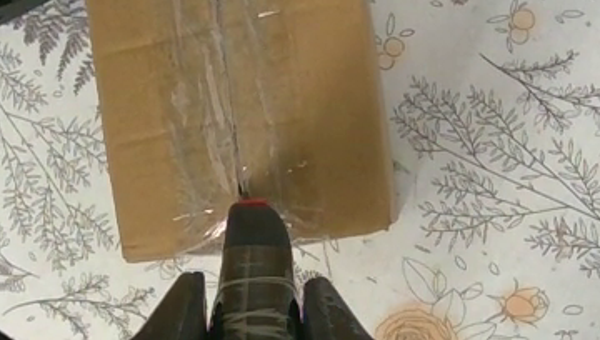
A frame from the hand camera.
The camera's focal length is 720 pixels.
<question>Report the depth value at the surface at (347, 154). I need it in centimeters.</question>
<answer>approximately 24.1 cm</answer>
<question>Which one's nearer, the surface at (532, 95) or the box located at (147, 49)?</question>
<answer>the box located at (147, 49)</answer>
<question>Give me the depth of the surface at (32, 235). I need it in centimeters.</question>
<answer>approximately 38.1 cm</answer>
<question>Find out if the surface at (337, 262) is farther than 80 cm from the camera</question>
<answer>no</answer>
